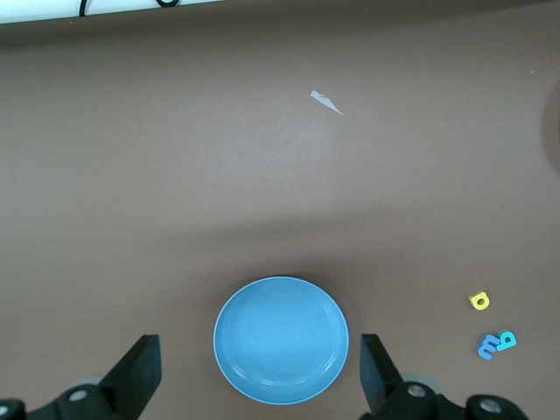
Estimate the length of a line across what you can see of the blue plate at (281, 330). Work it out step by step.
Actual size ≈ 20.0 cm
Edges: (213, 340), (348, 340)
Apparent size = 348 - 213 = 135 px
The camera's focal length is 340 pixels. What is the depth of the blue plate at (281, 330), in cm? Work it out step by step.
Depth = focal length · actual size / apparent size = 340 · 20.0 / 135 = 50.4 cm
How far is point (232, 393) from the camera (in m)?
0.532
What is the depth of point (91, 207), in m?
0.504
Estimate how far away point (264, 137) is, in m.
0.493
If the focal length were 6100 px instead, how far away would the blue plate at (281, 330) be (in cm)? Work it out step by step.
Depth = focal length · actual size / apparent size = 6100 · 20.0 / 135 = 903.7 cm
